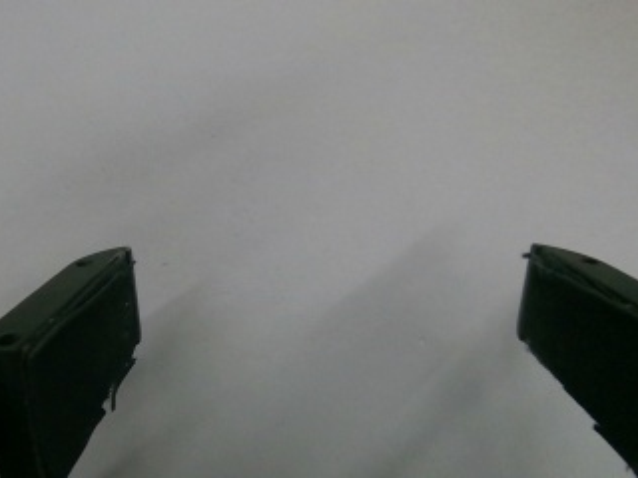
1. What's the depth to the point at x=439, y=188?
142 mm
2. Guess how far the point at x=256, y=176 is from the lens.
137 mm
3. Is the point at x=539, y=52 more remote from the camera than the point at x=198, y=150? Answer yes or no.
yes
4. Between the point at x=595, y=56 and the point at x=112, y=204, what's closest to the camera?
the point at x=112, y=204
5. Tell me the distance between the camera and the point at x=88, y=164.
132 mm
6. What is the Euclidean distance between the point at x=88, y=164 and the point at x=256, y=176?
54 mm
7. Find the distance between the point at x=439, y=188 and the point at x=595, y=56.
95 mm
